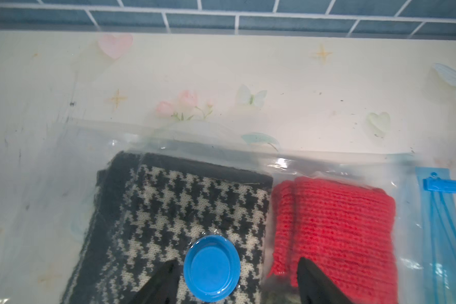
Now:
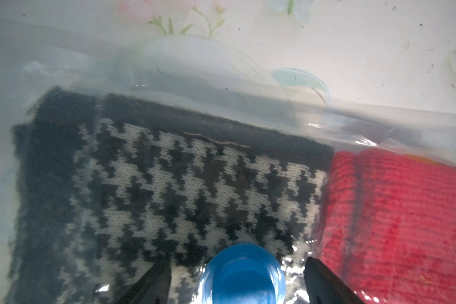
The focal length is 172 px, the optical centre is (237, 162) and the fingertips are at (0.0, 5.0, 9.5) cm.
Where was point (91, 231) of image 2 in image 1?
[128, 223]
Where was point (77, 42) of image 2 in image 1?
[134, 128]
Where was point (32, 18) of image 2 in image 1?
[114, 119]
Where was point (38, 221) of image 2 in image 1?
[102, 219]
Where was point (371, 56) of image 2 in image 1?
[308, 121]
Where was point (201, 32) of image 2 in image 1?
[199, 118]
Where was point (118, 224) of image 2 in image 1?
[142, 219]
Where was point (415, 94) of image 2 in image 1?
[345, 142]
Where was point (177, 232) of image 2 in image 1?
[174, 227]
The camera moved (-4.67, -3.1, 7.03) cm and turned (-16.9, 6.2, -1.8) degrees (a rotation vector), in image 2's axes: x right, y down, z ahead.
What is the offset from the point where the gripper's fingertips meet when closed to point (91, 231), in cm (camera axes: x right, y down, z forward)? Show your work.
Match in image 1: (128, 223)
Lens distortion: small
With the camera's turn undone = (128, 223) rotated by (16.9, -6.2, 1.8) degrees = (106, 169)
Disparity in y = 169 - 231 = -62 px
Pixels from centre = 169 - 162 = 7 px
Depth = (focal length * move down - pixels from centre * move ahead) / disparity = (172 * (-3.1) - 7 * 7.03) / (-62) = (-533.2 - 49.21) / (-62) = -582.41 / (-62) = 9.4 cm
Right of the camera ~ -8.0 cm
Down from the camera ~ 3.5 cm
Offset = (right, down, depth) - fingertips = (-8.0, 3.5, 9.4) - (0.0, 5.0, 9.5) = (-8.0, -1.5, -0.1) cm
Between the fingers? no
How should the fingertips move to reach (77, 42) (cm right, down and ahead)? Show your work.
Match in image 1: (134, 128)
Lens distortion: small, but non-square pixels can throw off triangulation
Depth by eye ~ 12.2 cm
Right of the camera ~ -11.3 cm
Down from the camera ~ -8.0 cm
Offset = (right, down, depth) - fingertips = (-11.3, -8.0, 12.2) - (0.0, 5.0, 9.5) = (-11.3, -13.0, 2.7) cm
Between the fingers? no
